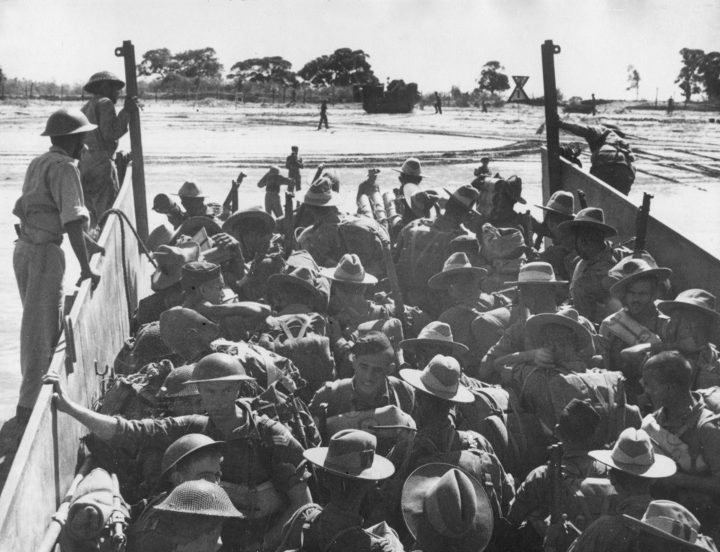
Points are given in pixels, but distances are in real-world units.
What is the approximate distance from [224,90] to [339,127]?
26335 mm

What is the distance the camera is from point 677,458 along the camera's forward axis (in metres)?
5.13

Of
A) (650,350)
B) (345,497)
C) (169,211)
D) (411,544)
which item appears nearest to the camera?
(345,497)

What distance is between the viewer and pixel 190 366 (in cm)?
552

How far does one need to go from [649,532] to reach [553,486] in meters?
1.12

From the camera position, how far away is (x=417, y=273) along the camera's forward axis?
9148 millimetres

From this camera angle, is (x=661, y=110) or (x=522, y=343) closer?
(x=522, y=343)

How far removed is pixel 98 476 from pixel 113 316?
9.83 feet

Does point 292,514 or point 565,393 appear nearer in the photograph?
point 292,514

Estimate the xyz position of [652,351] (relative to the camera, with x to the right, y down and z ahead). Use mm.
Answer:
(2037, 524, 6465)

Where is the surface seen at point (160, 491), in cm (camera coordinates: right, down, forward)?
(-100, 108, 468)

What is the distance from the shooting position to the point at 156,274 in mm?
8133

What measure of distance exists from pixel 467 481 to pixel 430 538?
0.30 m

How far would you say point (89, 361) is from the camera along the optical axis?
644cm

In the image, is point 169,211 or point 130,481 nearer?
point 130,481

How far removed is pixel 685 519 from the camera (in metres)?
3.81

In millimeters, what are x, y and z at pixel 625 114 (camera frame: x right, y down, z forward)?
(13494, -8203, 47188)

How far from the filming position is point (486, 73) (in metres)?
74.9

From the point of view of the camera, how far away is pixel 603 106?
5356 centimetres

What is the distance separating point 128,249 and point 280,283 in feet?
8.04

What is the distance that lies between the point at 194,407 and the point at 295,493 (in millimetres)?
765

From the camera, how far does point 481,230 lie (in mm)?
10172

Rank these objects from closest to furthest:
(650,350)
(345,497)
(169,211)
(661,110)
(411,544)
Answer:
(345,497), (411,544), (650,350), (169,211), (661,110)
